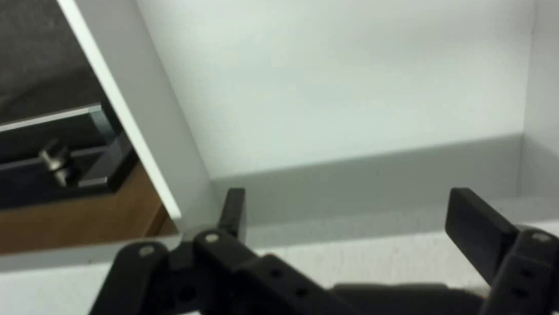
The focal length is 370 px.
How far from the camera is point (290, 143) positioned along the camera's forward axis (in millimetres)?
435

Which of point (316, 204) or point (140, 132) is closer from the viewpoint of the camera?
point (140, 132)

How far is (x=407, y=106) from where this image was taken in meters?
0.40

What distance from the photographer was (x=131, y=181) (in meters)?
0.52

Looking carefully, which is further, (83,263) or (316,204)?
(316,204)

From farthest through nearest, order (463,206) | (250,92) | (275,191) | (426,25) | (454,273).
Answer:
(275,191) > (250,92) > (426,25) > (454,273) > (463,206)

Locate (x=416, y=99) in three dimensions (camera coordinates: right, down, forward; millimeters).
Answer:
(143, -60, 393)

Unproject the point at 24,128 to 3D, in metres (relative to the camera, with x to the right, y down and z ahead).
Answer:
(-0.451, -0.051, 0.653)

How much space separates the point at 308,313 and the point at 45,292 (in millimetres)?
415

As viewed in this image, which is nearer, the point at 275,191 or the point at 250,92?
the point at 250,92

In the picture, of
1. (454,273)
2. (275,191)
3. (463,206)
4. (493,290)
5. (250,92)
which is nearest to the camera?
(493,290)

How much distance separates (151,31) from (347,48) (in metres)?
0.20

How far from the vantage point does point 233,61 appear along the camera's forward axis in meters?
0.39

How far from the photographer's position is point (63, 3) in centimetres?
28.4

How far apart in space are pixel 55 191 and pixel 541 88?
1.981ft

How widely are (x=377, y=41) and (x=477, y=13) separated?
3.50 inches

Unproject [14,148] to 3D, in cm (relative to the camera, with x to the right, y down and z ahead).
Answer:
(-48.4, -1.6, 67.2)

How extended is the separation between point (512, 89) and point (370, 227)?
0.680ft

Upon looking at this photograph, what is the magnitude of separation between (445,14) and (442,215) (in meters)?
0.18

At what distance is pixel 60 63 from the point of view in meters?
1.23

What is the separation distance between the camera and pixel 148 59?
15.05 inches

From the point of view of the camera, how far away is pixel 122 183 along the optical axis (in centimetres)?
52.2

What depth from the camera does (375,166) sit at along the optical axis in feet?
1.43
